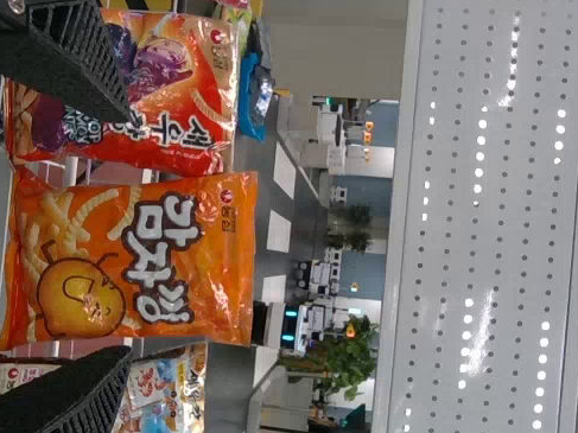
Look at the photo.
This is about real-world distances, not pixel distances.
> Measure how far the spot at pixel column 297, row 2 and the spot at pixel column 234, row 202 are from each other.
Roughly 152.7cm in a straight line.
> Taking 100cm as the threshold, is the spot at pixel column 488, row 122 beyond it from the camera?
no
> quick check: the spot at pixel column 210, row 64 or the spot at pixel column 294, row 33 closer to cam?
the spot at pixel column 210, row 64
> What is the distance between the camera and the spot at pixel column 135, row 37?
It's about 43.7cm away.
